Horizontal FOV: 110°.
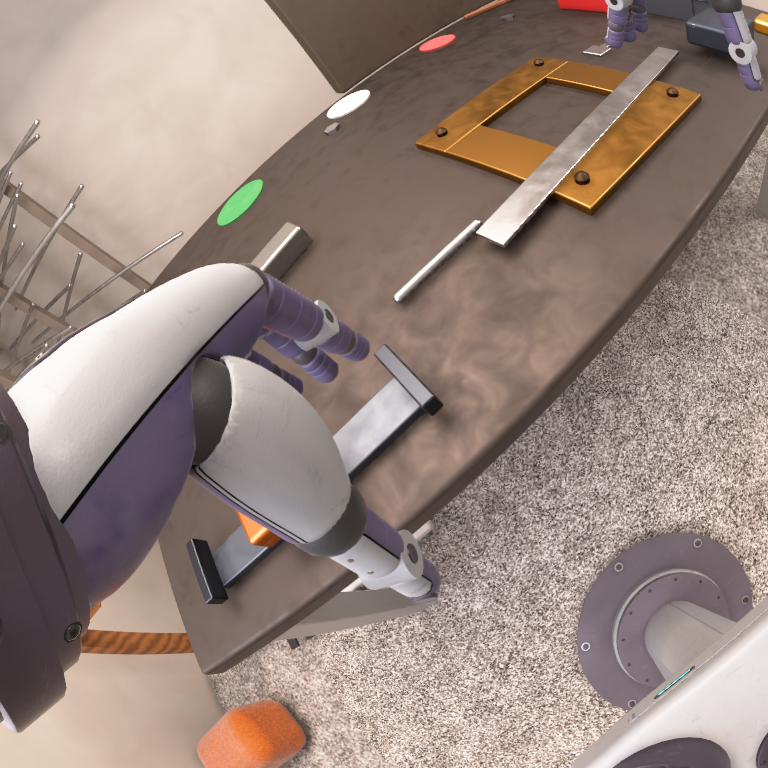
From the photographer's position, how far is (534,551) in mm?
1074

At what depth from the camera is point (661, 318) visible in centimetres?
113.8

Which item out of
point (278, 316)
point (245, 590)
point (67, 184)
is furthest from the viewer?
point (67, 184)

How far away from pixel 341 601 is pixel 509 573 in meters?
0.582

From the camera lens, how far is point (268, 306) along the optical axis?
0.136 metres

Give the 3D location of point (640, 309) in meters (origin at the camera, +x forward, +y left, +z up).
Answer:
(1.190, -0.906, 0.263)

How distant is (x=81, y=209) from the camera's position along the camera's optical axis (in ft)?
5.116

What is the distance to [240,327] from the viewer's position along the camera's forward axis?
99 millimetres

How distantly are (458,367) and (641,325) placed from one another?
1073mm

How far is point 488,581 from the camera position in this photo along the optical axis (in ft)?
3.610

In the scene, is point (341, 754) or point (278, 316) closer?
point (278, 316)

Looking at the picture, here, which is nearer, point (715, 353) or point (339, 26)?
point (339, 26)

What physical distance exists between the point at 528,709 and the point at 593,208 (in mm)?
1285

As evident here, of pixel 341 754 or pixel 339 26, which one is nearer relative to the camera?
pixel 339 26

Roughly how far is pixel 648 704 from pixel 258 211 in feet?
3.984

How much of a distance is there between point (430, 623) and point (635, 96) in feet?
4.817

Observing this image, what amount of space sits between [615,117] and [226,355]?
28.46 inches

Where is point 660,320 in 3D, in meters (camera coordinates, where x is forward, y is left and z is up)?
(1.138, -0.957, 0.220)

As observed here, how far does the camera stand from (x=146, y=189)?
5.645ft

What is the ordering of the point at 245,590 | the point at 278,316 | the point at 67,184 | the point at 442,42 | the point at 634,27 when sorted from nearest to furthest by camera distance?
the point at 278,316 < the point at 634,27 < the point at 245,590 < the point at 442,42 < the point at 67,184

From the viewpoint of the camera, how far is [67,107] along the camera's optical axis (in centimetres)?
117.9

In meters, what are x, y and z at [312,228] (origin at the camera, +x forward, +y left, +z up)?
(0.766, 0.147, 0.319)

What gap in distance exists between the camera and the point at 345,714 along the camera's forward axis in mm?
1085
